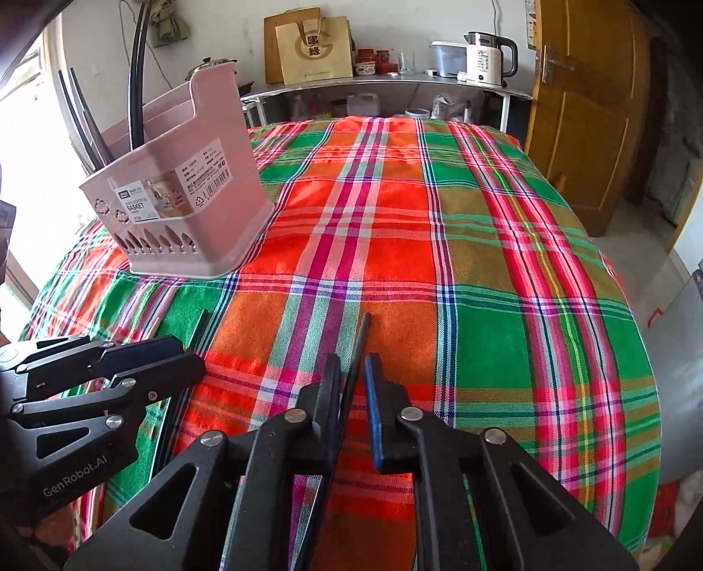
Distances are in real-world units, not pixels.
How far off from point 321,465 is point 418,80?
3.676 feet

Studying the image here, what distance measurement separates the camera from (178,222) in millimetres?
146

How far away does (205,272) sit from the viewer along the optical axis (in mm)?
179

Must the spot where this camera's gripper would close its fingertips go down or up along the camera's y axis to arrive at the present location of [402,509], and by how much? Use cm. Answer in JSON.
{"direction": "down", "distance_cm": 5.1}

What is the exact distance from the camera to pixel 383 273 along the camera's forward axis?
16.0 centimetres

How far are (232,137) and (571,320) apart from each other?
0.25m

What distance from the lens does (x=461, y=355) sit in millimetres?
123

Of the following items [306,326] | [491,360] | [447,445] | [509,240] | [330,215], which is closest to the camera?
[447,445]

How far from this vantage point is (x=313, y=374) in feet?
0.42

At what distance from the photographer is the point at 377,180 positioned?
0.24 m

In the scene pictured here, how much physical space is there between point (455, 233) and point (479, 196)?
2.55 inches

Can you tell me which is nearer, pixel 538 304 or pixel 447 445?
pixel 447 445

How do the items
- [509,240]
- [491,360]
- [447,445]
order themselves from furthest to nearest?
1. [509,240]
2. [491,360]
3. [447,445]

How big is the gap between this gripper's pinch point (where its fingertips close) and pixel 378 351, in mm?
16

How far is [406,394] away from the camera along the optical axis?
0.310 feet

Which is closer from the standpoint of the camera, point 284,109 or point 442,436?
point 442,436

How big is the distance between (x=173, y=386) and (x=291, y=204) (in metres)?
0.17

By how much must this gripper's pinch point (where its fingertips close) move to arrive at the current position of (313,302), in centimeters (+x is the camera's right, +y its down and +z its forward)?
(-2.2, -3.2, 2.4)

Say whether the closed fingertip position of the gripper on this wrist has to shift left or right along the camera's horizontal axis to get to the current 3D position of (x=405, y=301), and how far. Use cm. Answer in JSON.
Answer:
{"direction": "right", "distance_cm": 3.0}

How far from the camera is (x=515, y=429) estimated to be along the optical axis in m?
0.10

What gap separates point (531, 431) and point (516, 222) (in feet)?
0.53

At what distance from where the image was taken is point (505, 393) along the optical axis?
107mm

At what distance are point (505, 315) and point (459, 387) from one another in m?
0.05

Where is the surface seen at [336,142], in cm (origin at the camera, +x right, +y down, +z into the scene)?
(-1.7, -20.6, 32.4)

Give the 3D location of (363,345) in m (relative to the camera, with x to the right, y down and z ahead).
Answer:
(0.007, 0.025, 0.133)

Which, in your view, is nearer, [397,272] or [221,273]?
[397,272]

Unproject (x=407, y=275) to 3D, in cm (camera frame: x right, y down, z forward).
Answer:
(3.5, -1.1, 15.7)
